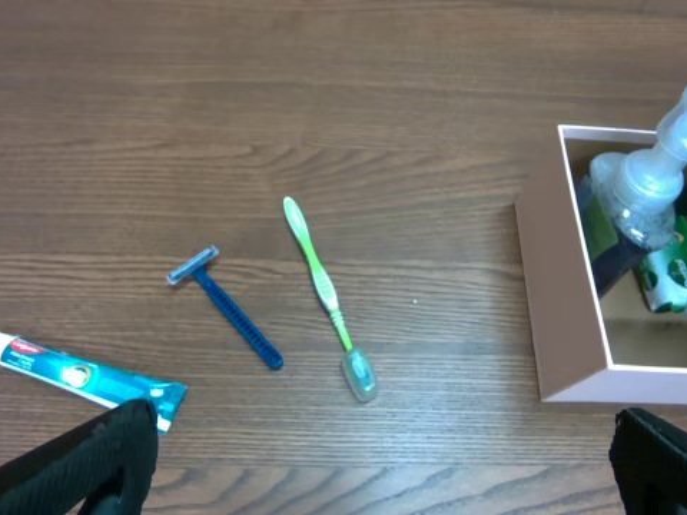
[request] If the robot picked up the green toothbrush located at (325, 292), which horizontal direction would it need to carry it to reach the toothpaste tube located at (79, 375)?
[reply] Left.
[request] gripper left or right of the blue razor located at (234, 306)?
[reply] Right.
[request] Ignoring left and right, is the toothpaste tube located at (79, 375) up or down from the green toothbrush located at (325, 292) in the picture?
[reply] Down.
